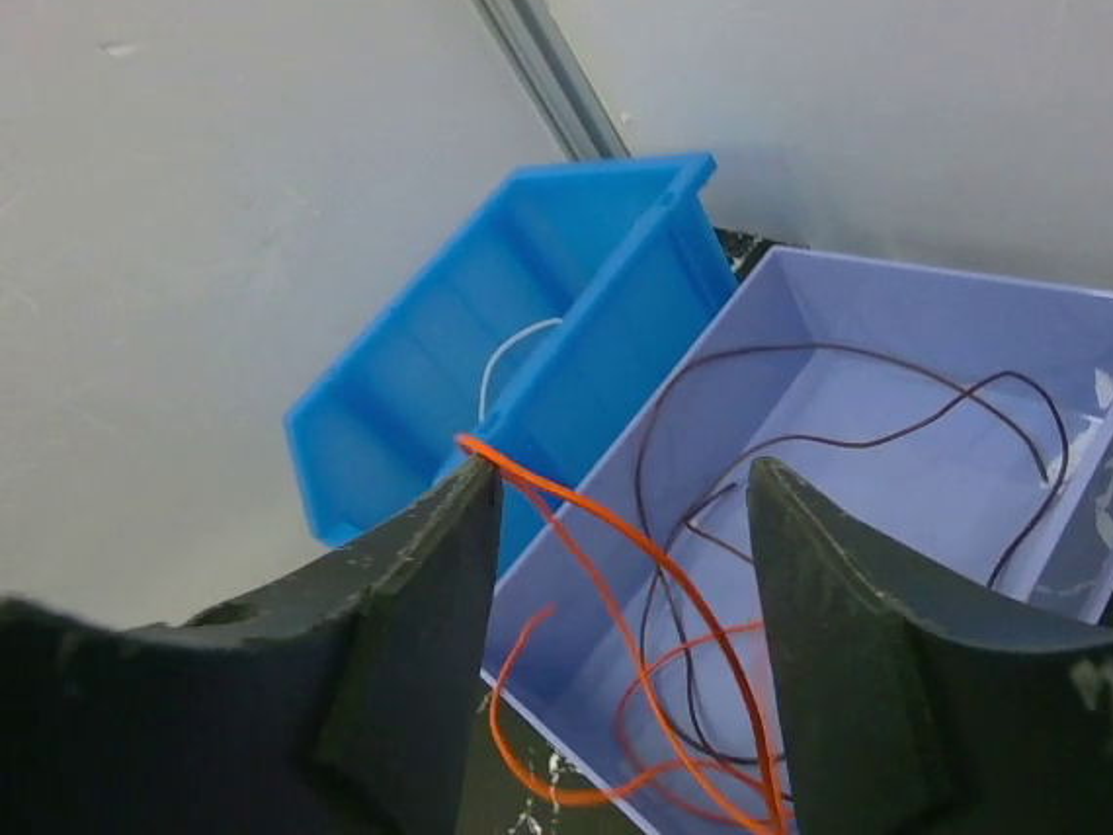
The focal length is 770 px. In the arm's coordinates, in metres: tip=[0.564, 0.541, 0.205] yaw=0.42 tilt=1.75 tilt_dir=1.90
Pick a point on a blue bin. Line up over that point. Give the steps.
Blue bin: at (565, 270)
Spot straight below the gripper: (862, 813)
Gap right in the picture: about -0.100 m
Gap up in the picture: about 0.322 m
Picture right, in the arm's axes = (cos(yaw), sin(yaw)) = (cos(0.42), sin(0.42)) = (0.913, 0.408)
Picture up, in the arm's axes = (-sin(yaw), cos(yaw)) = (-0.408, 0.913)
Move = gap right * picture right + gap up * picture up = -0.100 * (0.913, 0.408) + 0.322 * (-0.408, 0.913) = (-0.223, 0.253) m
Goal = tip + move = (0.564, 0.541) + (-0.223, 0.253) = (0.341, 0.794) m
Length of the move = sqrt((-0.223)^2 + 0.253^2) = 0.337 m
Lined up before moving (within 0.02 m)? 0.337 >= 0.02, so no
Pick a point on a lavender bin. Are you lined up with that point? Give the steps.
Lavender bin: at (940, 315)
Spot straight below the gripper: (862, 813)
Gap right in the picture: about 0.087 m
Gap up in the picture: about 0.160 m
Picture right, in the arm's axes = (cos(yaw), sin(yaw)) = (cos(0.42), sin(0.42)) = (0.913, 0.408)
Picture up, in the arm's axes = (-sin(yaw), cos(yaw)) = (-0.408, 0.913)
Move = gap right * picture right + gap up * picture up = 0.087 * (0.913, 0.408) + 0.160 * (-0.408, 0.913) = (0.014, 0.182) m
Goal = tip + move = (0.564, 0.541) + (0.014, 0.182) = (0.578, 0.723) m
Length of the move = sqrt(0.014^2 + 0.182^2) = 0.183 m
Lined up (within 0.02 m)? 0.183 >= 0.02, so no
